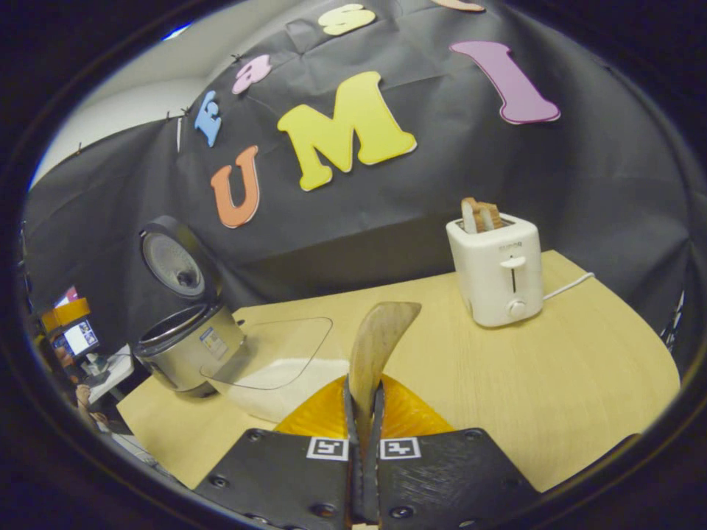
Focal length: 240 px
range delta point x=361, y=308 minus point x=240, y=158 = -11.3 centimetres
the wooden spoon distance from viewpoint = 10.6 centimetres
